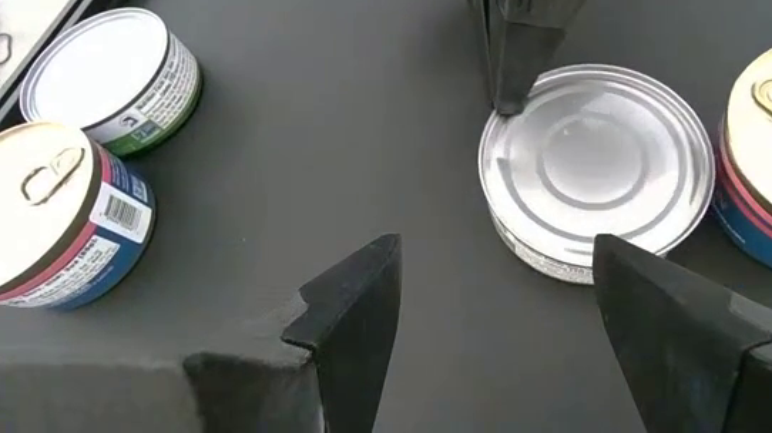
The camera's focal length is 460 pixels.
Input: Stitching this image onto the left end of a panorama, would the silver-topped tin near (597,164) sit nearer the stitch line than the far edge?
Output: yes
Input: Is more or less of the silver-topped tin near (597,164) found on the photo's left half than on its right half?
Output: less
